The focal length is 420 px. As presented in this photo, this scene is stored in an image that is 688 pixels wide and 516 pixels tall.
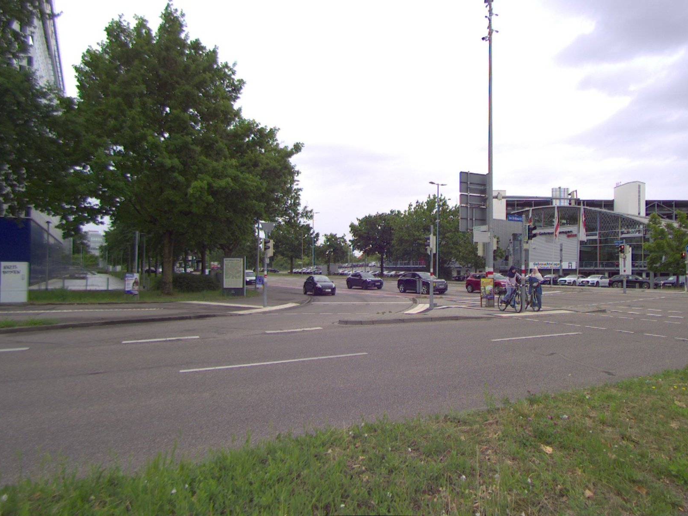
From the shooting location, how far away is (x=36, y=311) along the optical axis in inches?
525

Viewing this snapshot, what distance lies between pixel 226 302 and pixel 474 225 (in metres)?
11.8

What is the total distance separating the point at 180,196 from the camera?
23.1 m

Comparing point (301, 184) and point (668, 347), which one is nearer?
point (668, 347)

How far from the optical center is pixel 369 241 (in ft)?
243

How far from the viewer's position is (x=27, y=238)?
107ft

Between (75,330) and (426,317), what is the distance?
29.0 feet

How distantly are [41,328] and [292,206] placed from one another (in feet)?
93.8

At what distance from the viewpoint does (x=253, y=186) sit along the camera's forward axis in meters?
23.8

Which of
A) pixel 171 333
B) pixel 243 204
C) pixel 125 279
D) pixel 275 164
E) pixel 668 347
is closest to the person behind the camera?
pixel 668 347

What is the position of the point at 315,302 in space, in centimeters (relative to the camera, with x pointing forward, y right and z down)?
(2079, -136, 211)

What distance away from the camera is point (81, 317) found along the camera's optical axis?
12.4 meters

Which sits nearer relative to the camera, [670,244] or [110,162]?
[110,162]

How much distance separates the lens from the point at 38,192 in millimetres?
22054

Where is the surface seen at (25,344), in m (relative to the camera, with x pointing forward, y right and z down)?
(8.37, -5.96, 1.55)

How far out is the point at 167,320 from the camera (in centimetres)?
1248

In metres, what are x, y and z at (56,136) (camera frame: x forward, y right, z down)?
(23.02, -14.81, -6.01)

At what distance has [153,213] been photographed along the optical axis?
25340mm

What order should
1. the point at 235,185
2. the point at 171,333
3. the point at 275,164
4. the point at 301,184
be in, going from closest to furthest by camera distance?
1. the point at 171,333
2. the point at 235,185
3. the point at 275,164
4. the point at 301,184

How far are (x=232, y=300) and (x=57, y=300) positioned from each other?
668 cm

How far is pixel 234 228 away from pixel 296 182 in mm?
11904

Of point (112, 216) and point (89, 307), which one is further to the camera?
point (112, 216)

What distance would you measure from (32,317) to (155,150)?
11269mm
